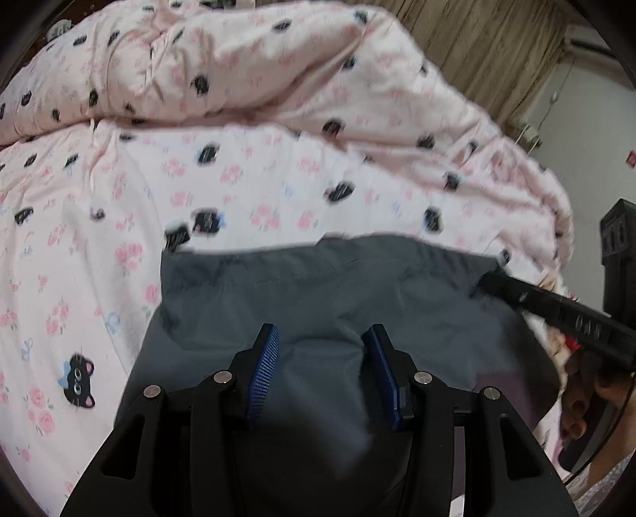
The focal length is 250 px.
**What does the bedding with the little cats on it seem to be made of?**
Soft printed fabric

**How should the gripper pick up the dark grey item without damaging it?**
Pinch a loose fold gently between the fingertips and lift slowly so it doesn't snag.

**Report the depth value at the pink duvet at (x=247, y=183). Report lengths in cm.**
roughly 23.7 centimetres

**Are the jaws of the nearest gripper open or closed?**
They are open, with a clear gap between the two fingers.

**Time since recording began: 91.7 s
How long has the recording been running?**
91.7 s

